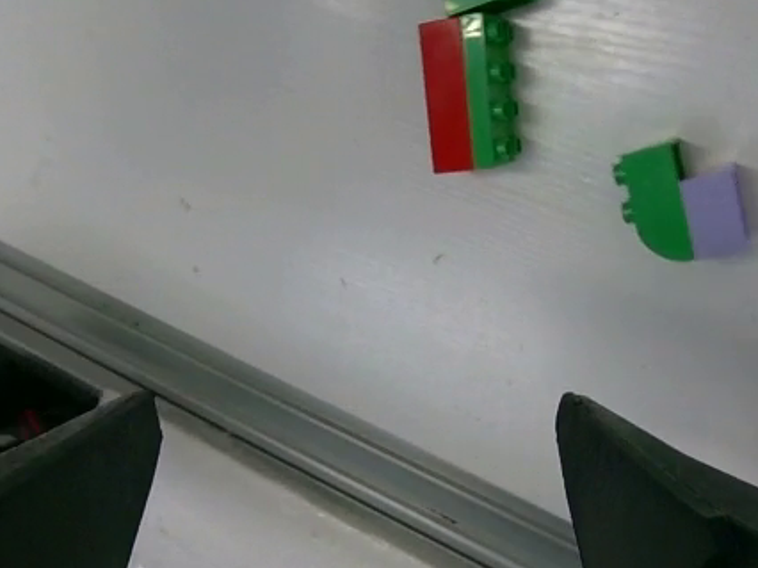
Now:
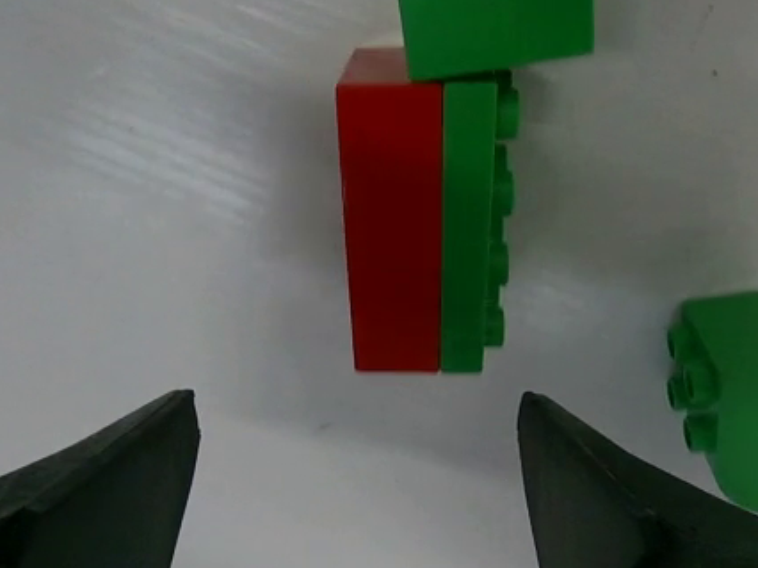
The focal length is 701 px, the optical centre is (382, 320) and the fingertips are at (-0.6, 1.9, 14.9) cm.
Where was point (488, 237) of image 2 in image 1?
[489, 107]
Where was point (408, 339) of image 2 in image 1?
[457, 153]
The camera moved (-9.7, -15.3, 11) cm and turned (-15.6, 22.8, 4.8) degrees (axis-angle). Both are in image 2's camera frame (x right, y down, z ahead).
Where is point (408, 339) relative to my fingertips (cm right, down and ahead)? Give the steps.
In image 1: (457, 153)
Lens distortion: small
With the camera's turn undone = (457, 153) rotated by (15.6, -22.8, -4.8) degrees = (136, -78)
Disparity in y = -78 - 339 = -417 px
Pixels from centre = -78 - 320 = -398 px
Depth = (focal length * move down - pixels from centre * move ahead) / disparity = (701 * (-15.3) - (-398) * 11) / (-417) = (-10725.3 - (-4378)) / (-417) = -6347.3 / (-417) = 15.2 cm
Right of the camera = (x - centre x) * depth / focal length = (408 - 382) * 15.2 / 701 = 0.6 cm
Down from the camera = (y - centre y) * depth / focal length = (339 - 320) * 15.2 / 701 = 0.4 cm
From the fingertips = (right, down, depth) - fingertips = (0.6, 0.4, 15.2) - (-0.6, 1.9, 14.9) = (1.2, -1.5, 0.3) cm
Would the fingertips close on that exact spot? maybe
